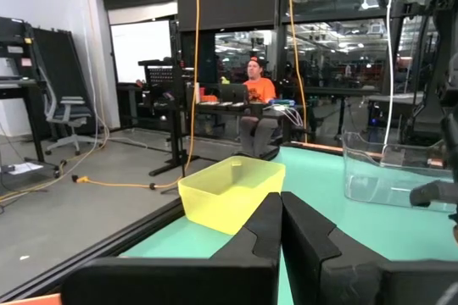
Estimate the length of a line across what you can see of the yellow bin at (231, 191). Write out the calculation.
Physical size ≈ 19.9 cm
Edges: (187, 215), (285, 171)
Size in the image = √((285 − 187)² + (215 − 171)²) = 107 px
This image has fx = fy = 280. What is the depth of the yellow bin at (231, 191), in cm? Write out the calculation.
Distance from the camera = focal length × physical size / size in the image = 280 × 19.9 / 107 = 52.1 cm
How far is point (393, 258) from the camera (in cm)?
37.0
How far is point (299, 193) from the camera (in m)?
0.564
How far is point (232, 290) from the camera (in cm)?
3.6
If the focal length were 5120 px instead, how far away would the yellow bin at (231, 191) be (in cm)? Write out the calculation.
Distance from the camera = focal length × physical size / size in the image = 5120 × 19.9 / 107 = 952.2 cm
